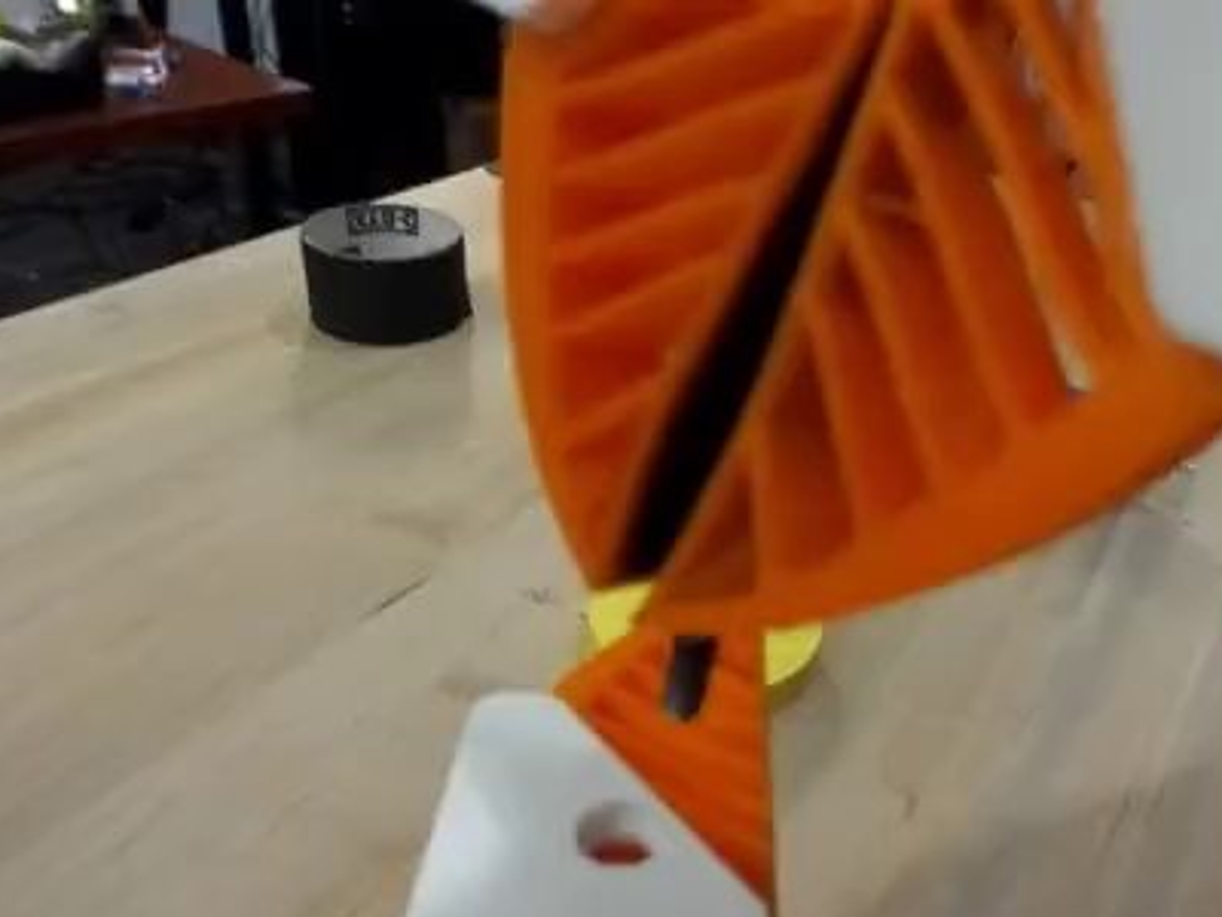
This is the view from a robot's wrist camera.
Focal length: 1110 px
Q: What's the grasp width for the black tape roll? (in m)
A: around 0.081 m
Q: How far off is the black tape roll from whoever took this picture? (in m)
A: around 0.598 m
